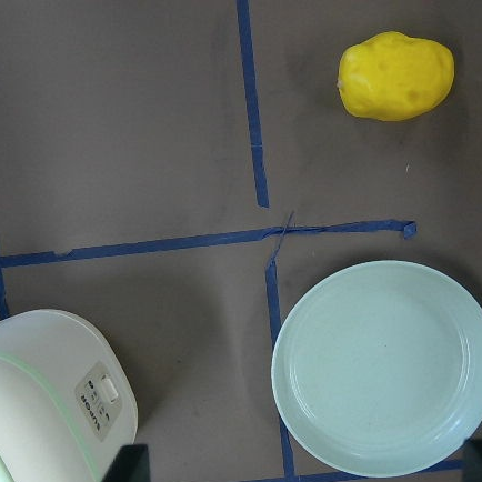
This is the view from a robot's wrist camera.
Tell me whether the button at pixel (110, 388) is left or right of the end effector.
Hmm, left.
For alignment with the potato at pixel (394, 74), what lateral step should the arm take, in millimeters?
85 millimeters right to line up with the potato at pixel (394, 74).
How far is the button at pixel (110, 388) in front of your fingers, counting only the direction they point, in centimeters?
Roughly 23.9 centimeters ahead of the tips.
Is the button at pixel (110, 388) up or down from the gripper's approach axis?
In the end effector's frame, the vertical direction toward the button at pixel (110, 388) is down.
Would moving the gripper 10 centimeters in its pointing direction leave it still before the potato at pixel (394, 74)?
yes
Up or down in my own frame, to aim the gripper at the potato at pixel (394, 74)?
To aim directly at the potato at pixel (394, 74), the end effector must shift, in its own frame, up.
